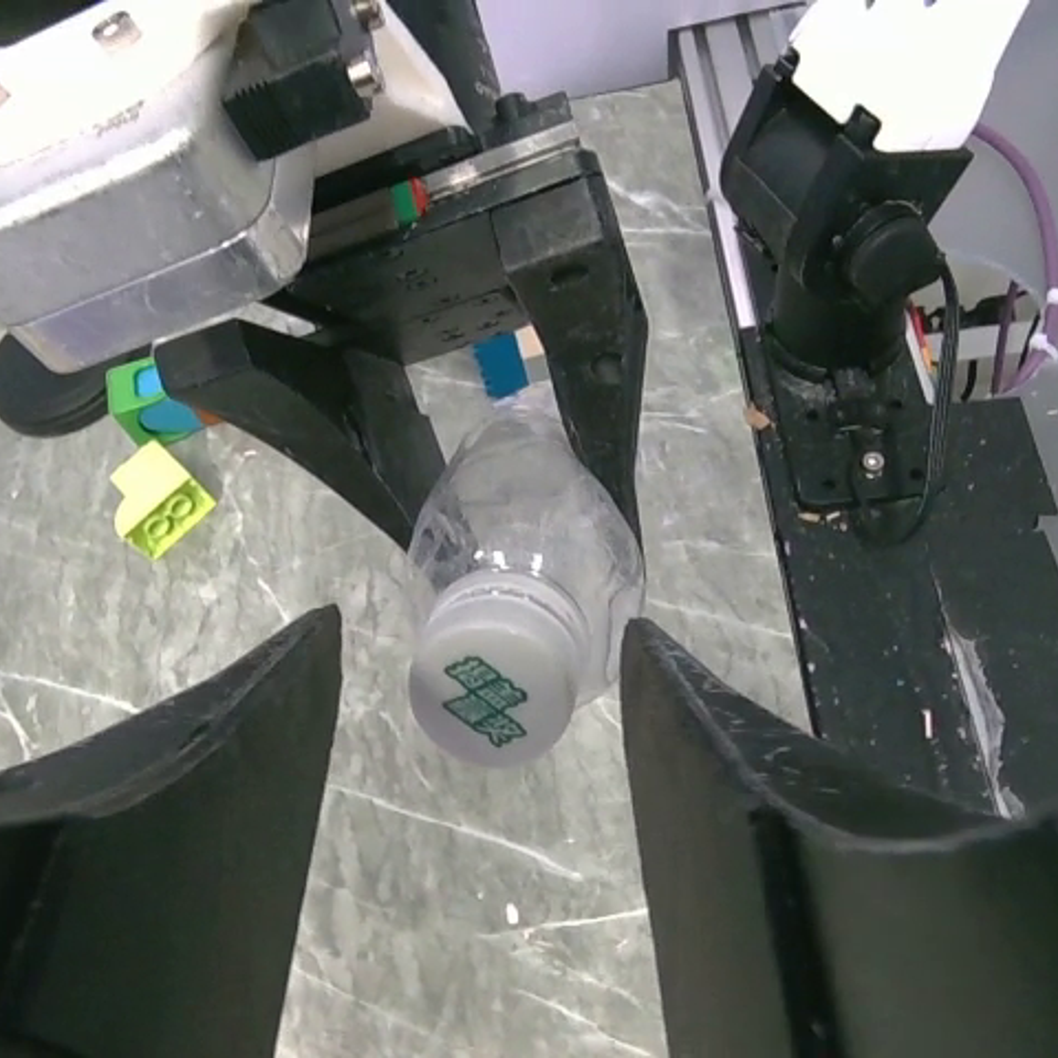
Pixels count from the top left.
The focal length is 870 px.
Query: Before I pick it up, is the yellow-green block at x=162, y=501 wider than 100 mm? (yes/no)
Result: no
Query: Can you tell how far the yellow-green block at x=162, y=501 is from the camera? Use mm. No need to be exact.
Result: approx. 463 mm
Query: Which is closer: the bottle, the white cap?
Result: the white cap
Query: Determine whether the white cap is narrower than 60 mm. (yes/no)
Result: yes
